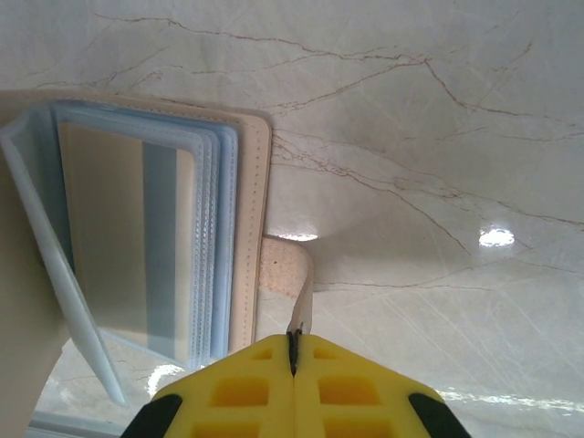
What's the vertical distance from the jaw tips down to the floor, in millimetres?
About 40 mm.

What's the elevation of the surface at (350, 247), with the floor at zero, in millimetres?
About 0 mm.

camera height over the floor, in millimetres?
About 110 mm.

